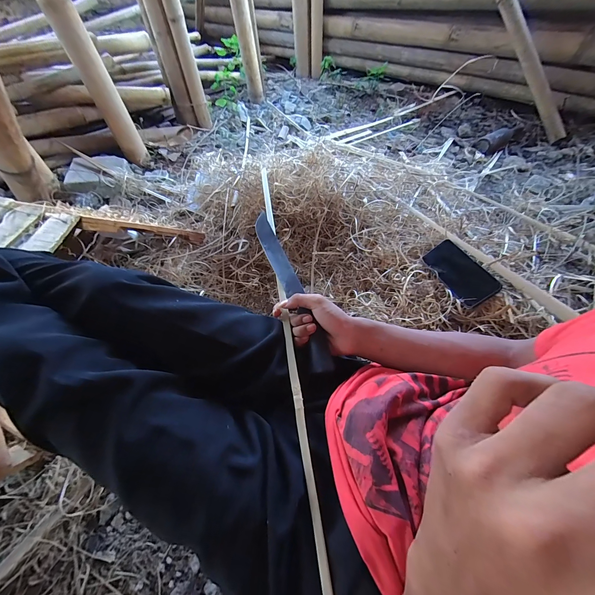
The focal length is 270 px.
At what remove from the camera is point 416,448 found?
0.974 ft

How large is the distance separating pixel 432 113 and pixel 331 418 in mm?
1848

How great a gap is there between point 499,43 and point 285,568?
2.19 meters

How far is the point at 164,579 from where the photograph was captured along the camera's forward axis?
1.557 ft

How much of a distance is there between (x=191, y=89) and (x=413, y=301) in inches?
60.01

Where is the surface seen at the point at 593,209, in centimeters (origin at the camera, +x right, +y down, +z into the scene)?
(105.0, -31.3, 97.0)

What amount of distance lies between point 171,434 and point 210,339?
0.384 ft

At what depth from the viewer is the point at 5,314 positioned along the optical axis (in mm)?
324

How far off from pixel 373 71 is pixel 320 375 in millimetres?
2006

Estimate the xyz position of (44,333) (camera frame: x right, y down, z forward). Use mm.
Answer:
(-282, 40, 305)

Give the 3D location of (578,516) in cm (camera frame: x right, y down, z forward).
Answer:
(7.3, 5.7, 7.1)

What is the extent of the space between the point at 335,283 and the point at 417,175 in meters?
0.55

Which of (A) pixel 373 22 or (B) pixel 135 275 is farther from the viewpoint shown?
(A) pixel 373 22

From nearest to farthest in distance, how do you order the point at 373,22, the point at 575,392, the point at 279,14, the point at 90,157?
the point at 575,392, the point at 90,157, the point at 373,22, the point at 279,14

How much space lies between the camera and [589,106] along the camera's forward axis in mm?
1347

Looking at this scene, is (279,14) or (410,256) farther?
(279,14)

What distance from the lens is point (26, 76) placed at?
1048 mm

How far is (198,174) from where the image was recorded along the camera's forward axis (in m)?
0.96

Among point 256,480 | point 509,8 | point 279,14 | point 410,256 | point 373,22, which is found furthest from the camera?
point 279,14

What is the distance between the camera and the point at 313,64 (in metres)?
1.93

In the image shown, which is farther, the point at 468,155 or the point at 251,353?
the point at 468,155

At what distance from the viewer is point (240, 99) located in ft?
5.48

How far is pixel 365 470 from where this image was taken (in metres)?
0.27
